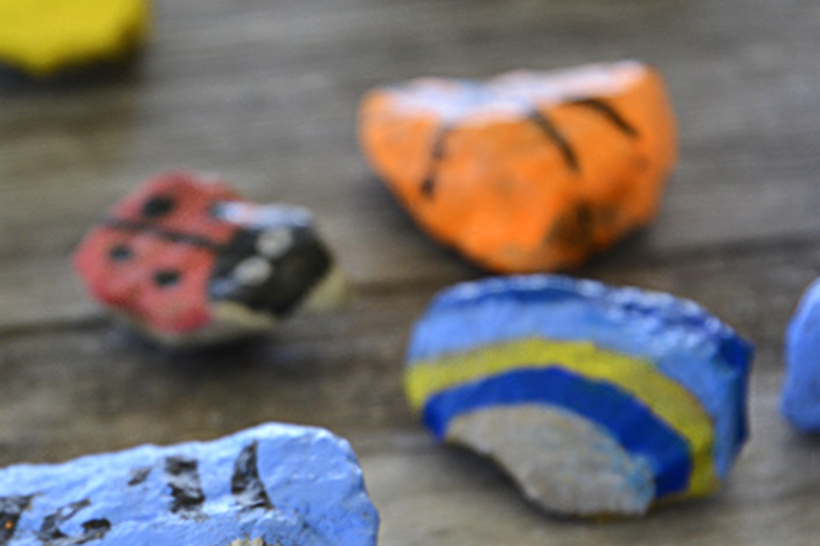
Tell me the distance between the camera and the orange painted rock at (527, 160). About 37.3 cm.
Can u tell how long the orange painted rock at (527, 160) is About 5.6 cm.
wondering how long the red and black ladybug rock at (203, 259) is About 4.6 cm.
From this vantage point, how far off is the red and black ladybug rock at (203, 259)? About 35.6 cm.
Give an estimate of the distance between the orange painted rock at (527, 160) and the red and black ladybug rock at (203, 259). About 6.5 cm.
